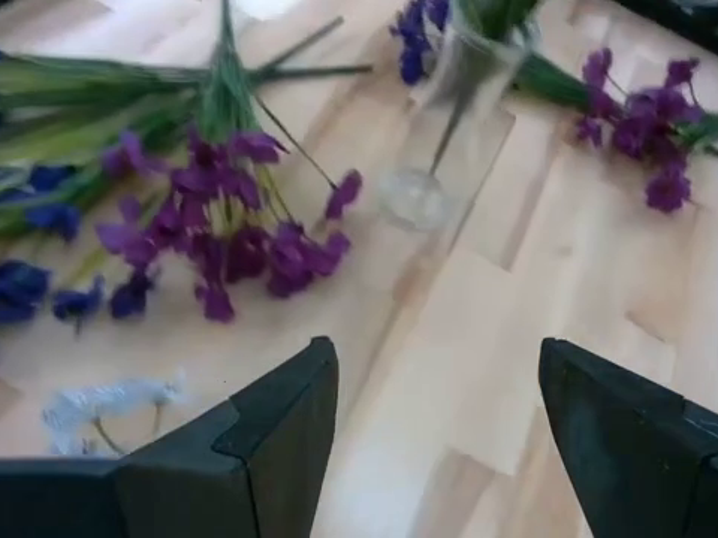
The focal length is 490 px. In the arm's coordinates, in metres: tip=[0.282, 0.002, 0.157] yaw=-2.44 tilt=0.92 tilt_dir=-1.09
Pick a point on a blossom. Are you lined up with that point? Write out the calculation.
Blossom: pixel (344, 192)
Spot straight below the gripper: (331, 473)
Gap right in the image ≈ -0.006 m (as if seen from straight overhead; perspective puts the point's pixel right of the landing spot)
Gap up in the image ≈ 0.163 m
Image right, in the arm's axes = (cos(yaw), sin(yaw)) = (cos(-2.44), sin(-2.44)) = (-0.764, -0.645)
Image up, in the arm's axes = (-sin(yaw), cos(yaw)) = (0.645, -0.764)
Move = gap right · image right + gap up · image up = -0.006 · (-0.764, -0.645) + 0.163 · (0.645, -0.764) = (0.110, -0.121) m
Goal = tip + move = (0.282, 0.002) + (0.110, -0.121) = (0.392, -0.119) m
Distance to move = √(0.110² + (-0.121)²) = 0.164 m
Lined up (within 0.02 m)? 0.164 ≥ 0.02, so no
